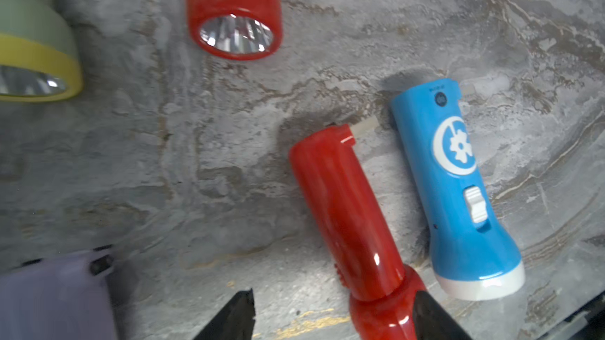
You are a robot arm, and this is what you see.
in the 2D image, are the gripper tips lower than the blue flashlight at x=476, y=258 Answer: Yes
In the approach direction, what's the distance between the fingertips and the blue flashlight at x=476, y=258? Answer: 3.1 centimetres
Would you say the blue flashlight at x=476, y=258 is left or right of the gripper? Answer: Right
